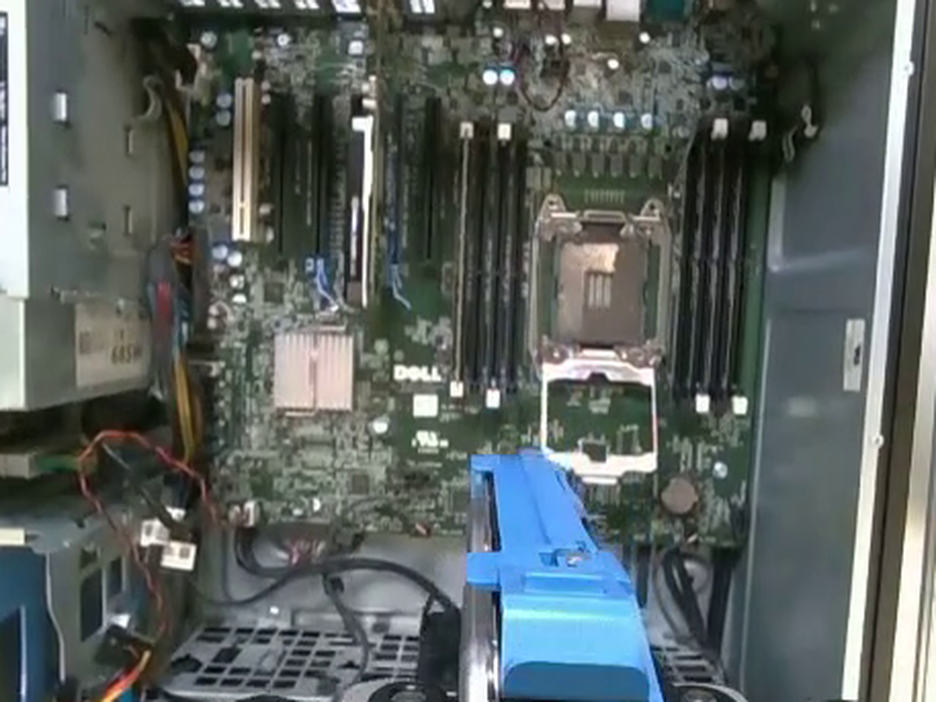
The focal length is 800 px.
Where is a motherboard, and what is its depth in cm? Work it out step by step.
Pixel: (478, 234)
Endpoints: (201, 258), (760, 275)
Size in the image = √((760 − 201)² + (275 − 258)²) = 559 px
True size ≈ 31.3 cm
Depth = focal length × true size ÷ size in the image = 800 × 31.3 ÷ 559 = 44.8 cm
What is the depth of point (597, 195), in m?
0.45
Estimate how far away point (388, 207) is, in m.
0.44
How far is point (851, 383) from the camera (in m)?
0.34
